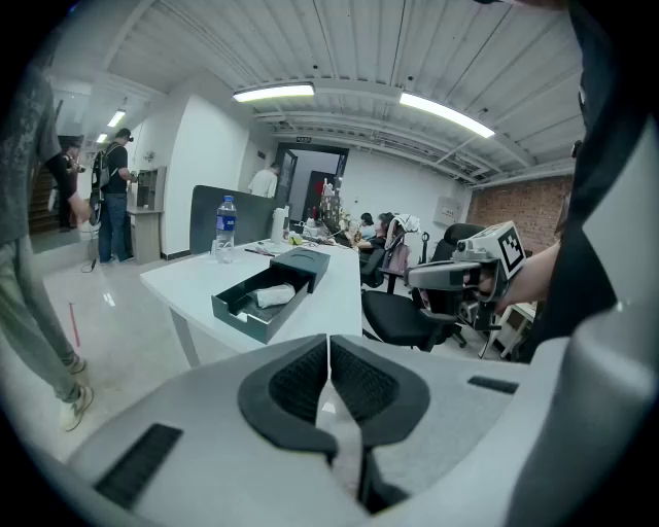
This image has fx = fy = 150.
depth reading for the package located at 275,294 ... 1 foot
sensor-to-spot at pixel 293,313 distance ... 1 foot
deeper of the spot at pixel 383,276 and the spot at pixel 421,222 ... the spot at pixel 421,222
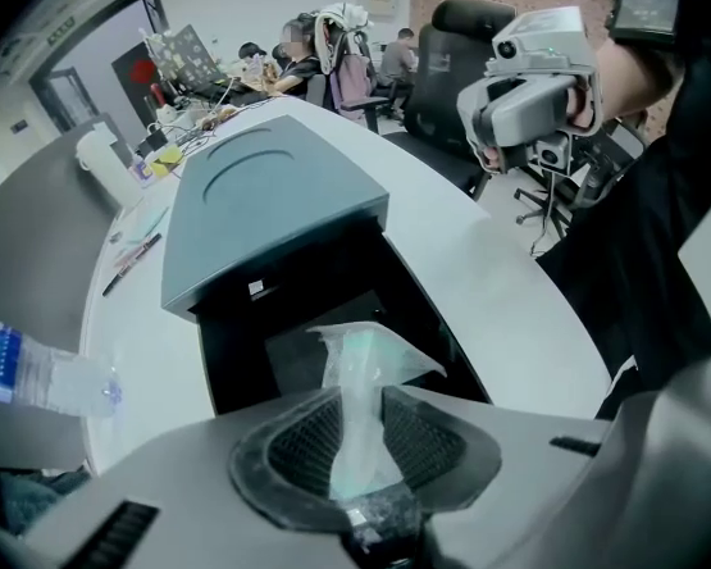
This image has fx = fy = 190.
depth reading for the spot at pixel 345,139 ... 1 foot
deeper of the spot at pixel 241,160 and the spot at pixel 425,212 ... the spot at pixel 425,212
